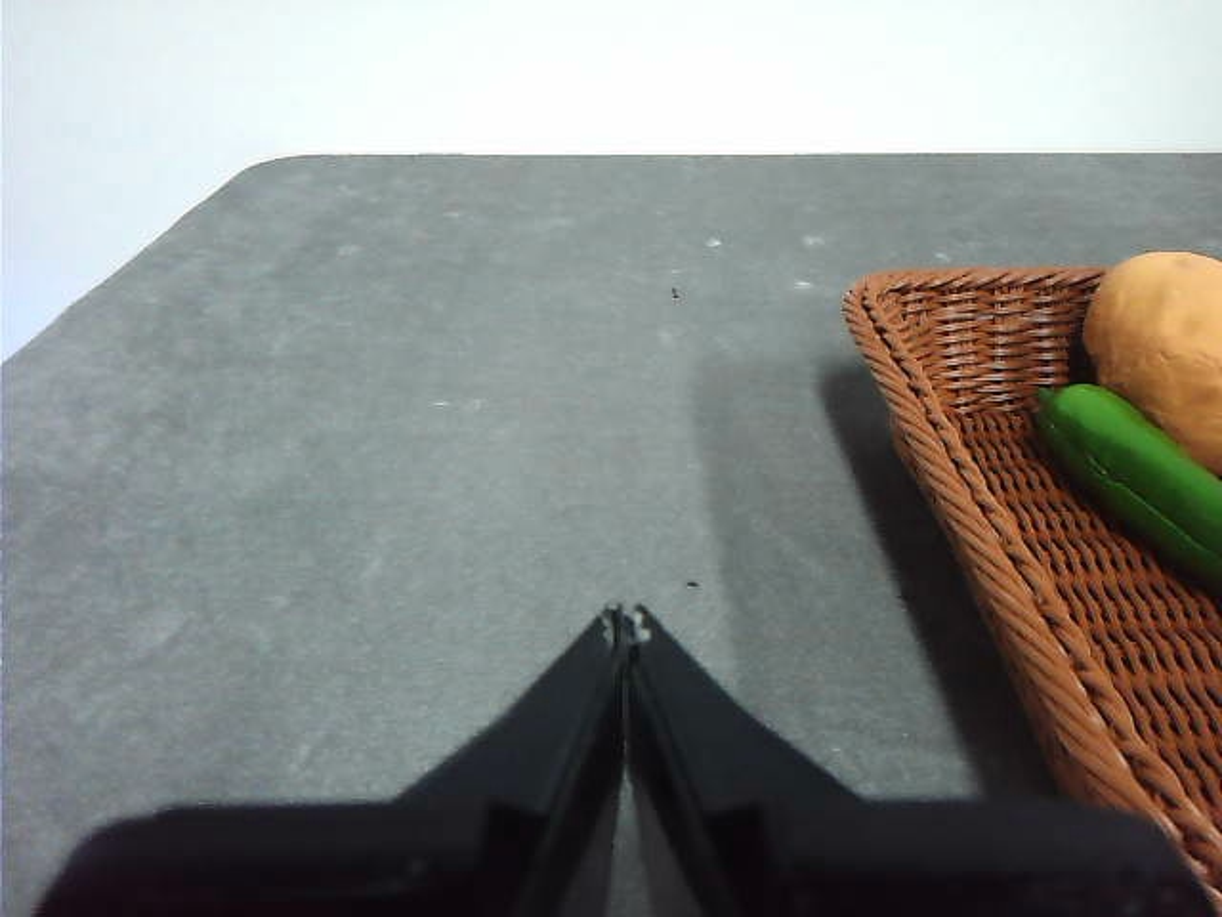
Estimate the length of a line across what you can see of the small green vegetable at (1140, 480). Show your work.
True size ~ 3.3 cm
Edges: (1109, 518), (1173, 442)
Size in the image = sqrt((1173 - 1109)**2 + (518 - 442)**2) = 99 px
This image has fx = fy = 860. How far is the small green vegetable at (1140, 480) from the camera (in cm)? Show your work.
Depth = focal length * true size / size in the image = 860 * 3.3 / 99 = 28.7 cm
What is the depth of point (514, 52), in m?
0.684
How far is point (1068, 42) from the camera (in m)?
0.683
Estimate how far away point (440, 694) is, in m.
0.263
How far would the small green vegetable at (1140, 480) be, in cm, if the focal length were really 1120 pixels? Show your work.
Depth = focal length * true size / size in the image = 1120 * 3.3 / 99 = 37.3 cm
